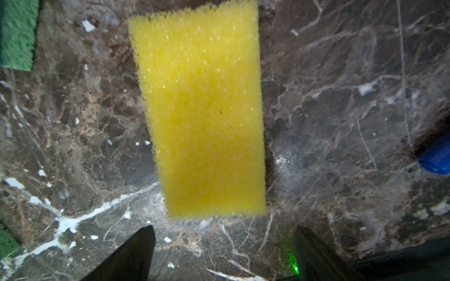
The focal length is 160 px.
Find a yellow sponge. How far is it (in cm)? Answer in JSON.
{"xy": [196, 49], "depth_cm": 10.4}
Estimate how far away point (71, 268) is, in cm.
15.3
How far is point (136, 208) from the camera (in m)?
0.134
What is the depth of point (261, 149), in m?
0.118
